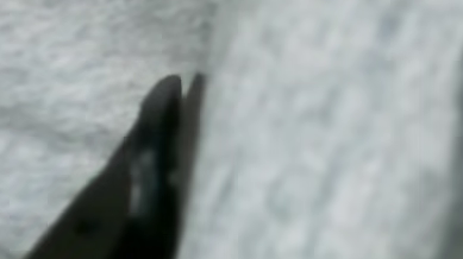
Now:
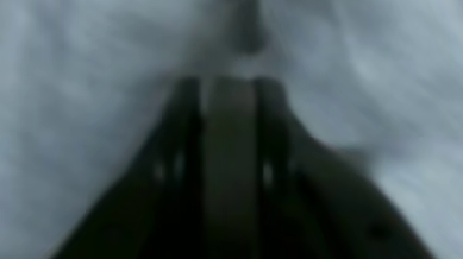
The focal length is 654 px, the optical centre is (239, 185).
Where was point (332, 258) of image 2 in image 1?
on the gripper
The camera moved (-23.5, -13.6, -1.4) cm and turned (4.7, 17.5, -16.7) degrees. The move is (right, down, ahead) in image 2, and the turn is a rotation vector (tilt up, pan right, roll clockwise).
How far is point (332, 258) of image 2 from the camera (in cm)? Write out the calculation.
Match in image 1: it moves with the camera, so can't triangulate
Depth by eye ≈ 8.1 cm
